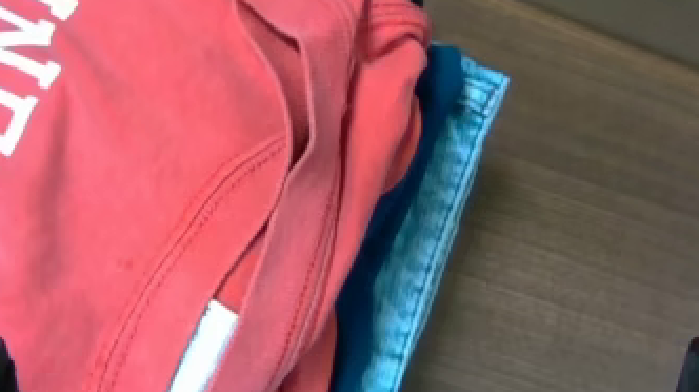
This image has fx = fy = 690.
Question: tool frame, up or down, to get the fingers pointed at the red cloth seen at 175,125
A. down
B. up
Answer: A. down

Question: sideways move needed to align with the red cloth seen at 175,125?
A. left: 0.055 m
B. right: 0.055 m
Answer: A. left: 0.055 m

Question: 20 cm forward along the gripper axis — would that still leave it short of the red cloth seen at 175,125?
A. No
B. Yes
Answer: A. No

